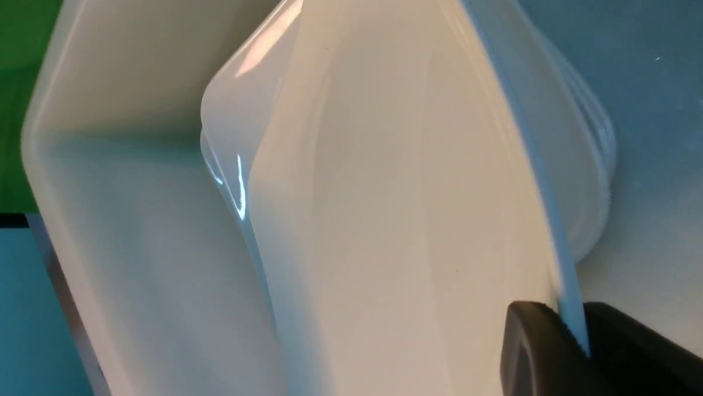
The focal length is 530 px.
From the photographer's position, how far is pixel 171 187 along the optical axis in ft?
1.353

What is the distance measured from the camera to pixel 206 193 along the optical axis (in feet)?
1.399

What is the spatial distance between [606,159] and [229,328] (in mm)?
253

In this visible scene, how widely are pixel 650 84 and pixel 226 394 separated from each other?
29.3 centimetres

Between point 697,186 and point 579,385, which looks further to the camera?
point 697,186

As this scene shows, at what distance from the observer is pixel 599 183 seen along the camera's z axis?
22.6 cm

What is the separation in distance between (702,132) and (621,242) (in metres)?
0.061

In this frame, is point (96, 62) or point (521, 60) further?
point (96, 62)

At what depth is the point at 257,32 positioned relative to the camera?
0.371 metres

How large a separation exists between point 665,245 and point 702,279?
0.068 feet

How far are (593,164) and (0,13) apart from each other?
37.0 centimetres

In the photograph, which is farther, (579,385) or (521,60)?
(521,60)

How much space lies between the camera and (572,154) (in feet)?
0.758

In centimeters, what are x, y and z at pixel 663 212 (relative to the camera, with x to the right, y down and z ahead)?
(14.7, 0.7, 25.0)

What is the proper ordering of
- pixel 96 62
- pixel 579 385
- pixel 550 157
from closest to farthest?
1. pixel 579 385
2. pixel 550 157
3. pixel 96 62

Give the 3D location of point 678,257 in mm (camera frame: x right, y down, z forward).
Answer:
(152, 28, 245)

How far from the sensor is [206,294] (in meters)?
0.365

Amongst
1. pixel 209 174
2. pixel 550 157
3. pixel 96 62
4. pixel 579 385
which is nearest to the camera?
pixel 579 385

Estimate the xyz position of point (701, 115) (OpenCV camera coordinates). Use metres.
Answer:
(0.159, -0.037, 0.242)

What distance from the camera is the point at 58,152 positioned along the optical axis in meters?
0.384

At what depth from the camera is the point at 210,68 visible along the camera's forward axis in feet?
1.352

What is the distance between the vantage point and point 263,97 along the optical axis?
37.1 cm

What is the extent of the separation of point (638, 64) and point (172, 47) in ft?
0.976
